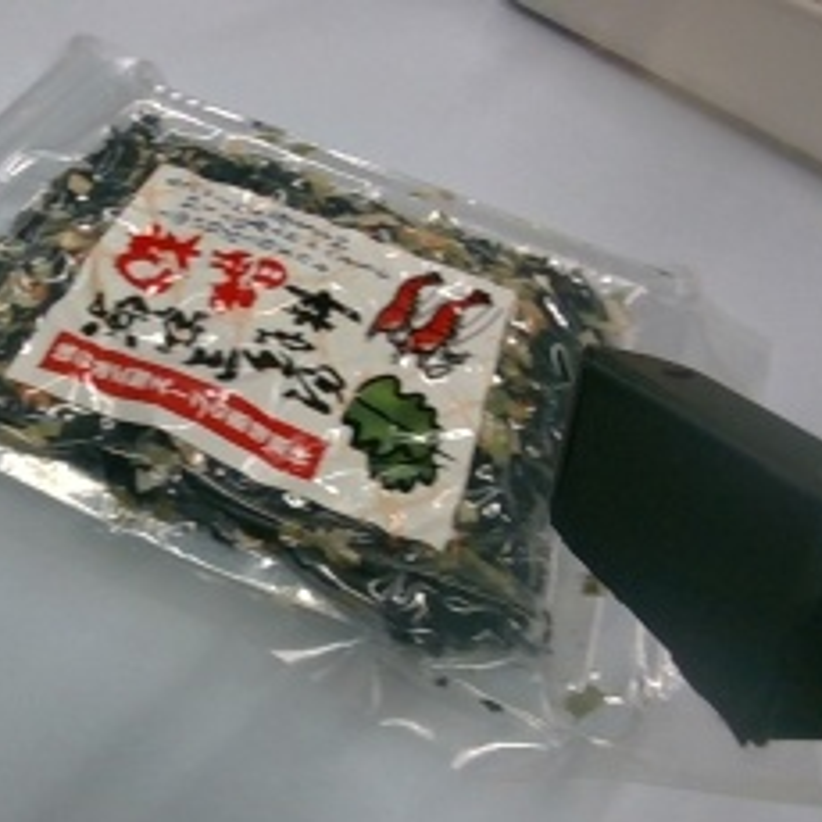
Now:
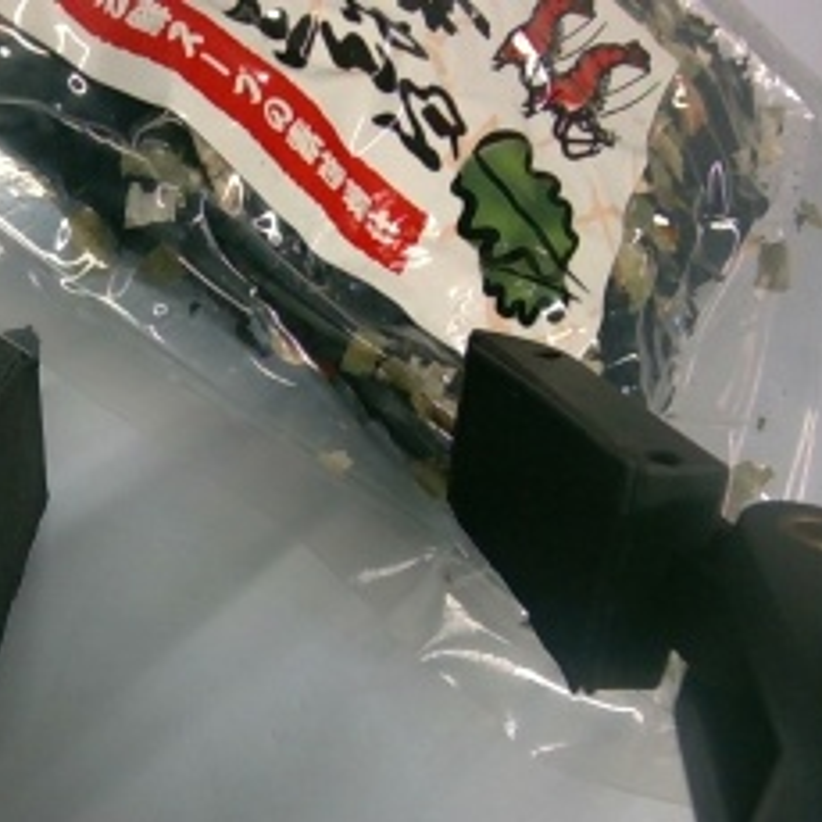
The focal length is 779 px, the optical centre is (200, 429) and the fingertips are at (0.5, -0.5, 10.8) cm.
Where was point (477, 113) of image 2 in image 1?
[353, 372]
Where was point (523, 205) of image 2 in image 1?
[396, 418]
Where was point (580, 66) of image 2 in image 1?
[436, 317]
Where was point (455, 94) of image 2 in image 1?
[337, 365]
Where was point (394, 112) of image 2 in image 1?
[295, 388]
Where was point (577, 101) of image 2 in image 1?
[434, 341]
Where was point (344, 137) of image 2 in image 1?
[266, 410]
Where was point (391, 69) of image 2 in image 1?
[291, 363]
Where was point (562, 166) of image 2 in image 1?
[426, 385]
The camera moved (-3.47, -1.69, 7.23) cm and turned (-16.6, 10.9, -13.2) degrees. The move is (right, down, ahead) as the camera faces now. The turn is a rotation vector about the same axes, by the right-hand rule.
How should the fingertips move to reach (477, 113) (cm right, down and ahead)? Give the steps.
Same point in image 1: (353, 372)
Lens distortion: small
With the camera's turn undone = (353, 372) rotated by (16.6, -10.9, 13.2) degrees = (244, 160)
Shift in x = 244 − 477 = -233 px
Pixels from centre = 244 − 200 = 44 px
Depth = (focal length × move right − pixels from centre × move ahead) / shift = (779 × (-3.47) − 44 × 7.23) / (-233) = (-2703.13 − 318.12) / (-233) = -3021.25 / (-233) = 13.0 cm
Right of the camera = (x − centre x) × depth / focal length = (477 − 200) × 13.0 / 779 = 4.6 cm
Down from the camera = (y − centre y) × depth / focal length = (113 − 429) × 13.0 / 779 = -5.3 cm
From the fingertips = (right, down, depth) − fingertips = (4.6, -5.3, 13.0) − (0.5, -0.5, 10.8) = (4.1, -4.8, 2.2) cm
Between the fingers? no
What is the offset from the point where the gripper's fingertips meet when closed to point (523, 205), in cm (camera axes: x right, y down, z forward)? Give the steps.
Same point in image 1: (396, 418)
Lens distortion: small
With the camera's turn undone = (396, 418) rotated by (16.6, -10.9, 13.2) degrees = (272, 220)
Shift in x = 272 − 523 = -251 px
Pixels from centre = 272 − 200 = 72 px
Depth = (focal length × move right − pixels from centre × move ahead) / shift = (779 × (-3.47) − 72 × 7.23) / (-251) = (-2703.13 − 520.56) / (-251) = -3223.69 / (-251) = 12.8 cm
Right of the camera = (x − centre x) × depth / focal length = (523 − 200) × 12.8 / 779 = 5.3 cm
Down from the camera = (y − centre y) × depth / focal length = (205 − 429) × 12.8 / 779 = -3.7 cm
From the fingertips = (right, down, depth) − fingertips = (5.3, -3.7, 12.8) − (0.5, -0.5, 10.8) = (4.8, -3.2, 2.0) cm
Between the fingers? no
